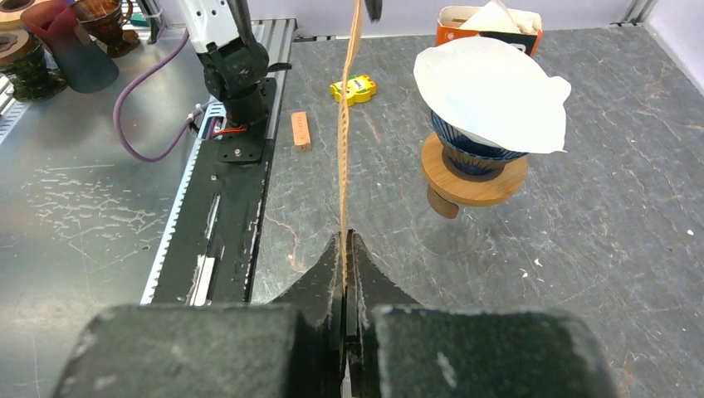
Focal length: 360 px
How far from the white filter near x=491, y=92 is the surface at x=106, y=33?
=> 76.4 centimetres
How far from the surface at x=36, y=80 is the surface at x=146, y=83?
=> 18.4 centimetres
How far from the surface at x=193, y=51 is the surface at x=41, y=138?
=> 30.9 centimetres
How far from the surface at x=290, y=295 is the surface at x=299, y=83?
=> 62.5 centimetres
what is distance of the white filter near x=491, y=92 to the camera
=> 26.1 centimetres
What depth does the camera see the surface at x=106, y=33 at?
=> 69.4 centimetres
